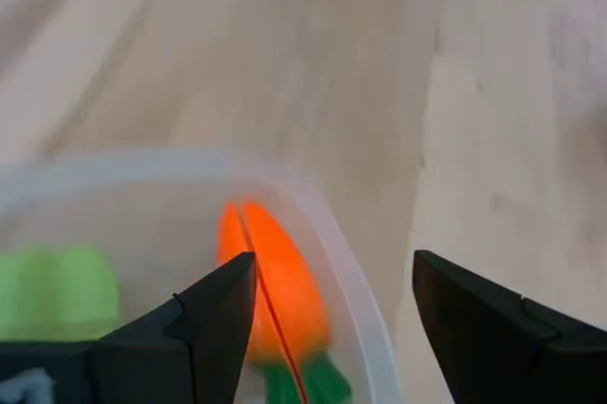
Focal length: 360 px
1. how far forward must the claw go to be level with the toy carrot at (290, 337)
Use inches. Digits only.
0.3
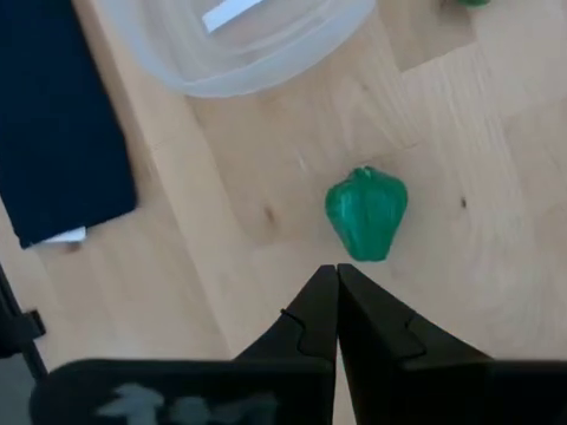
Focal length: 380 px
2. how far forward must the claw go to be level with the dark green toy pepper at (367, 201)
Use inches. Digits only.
4.5
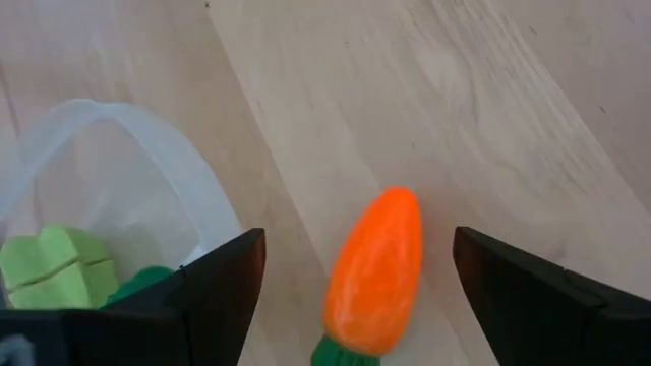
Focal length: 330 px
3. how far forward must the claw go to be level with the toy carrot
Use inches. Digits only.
0.6
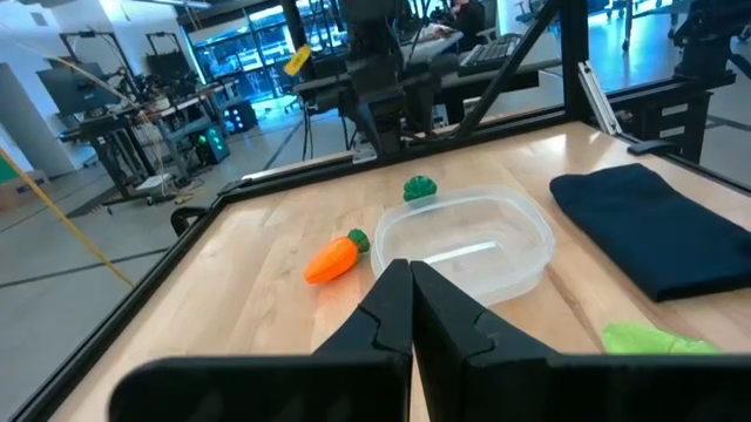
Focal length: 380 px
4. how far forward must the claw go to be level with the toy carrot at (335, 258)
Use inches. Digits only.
11.9
